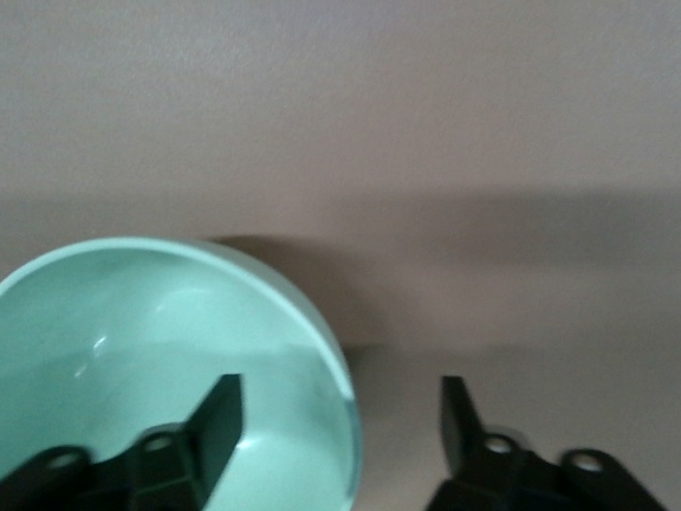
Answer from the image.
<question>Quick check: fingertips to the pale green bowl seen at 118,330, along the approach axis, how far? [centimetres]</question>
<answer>Approx. 2.5 centimetres.</answer>
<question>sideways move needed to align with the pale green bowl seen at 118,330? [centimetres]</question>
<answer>Left 9.4 centimetres.</answer>
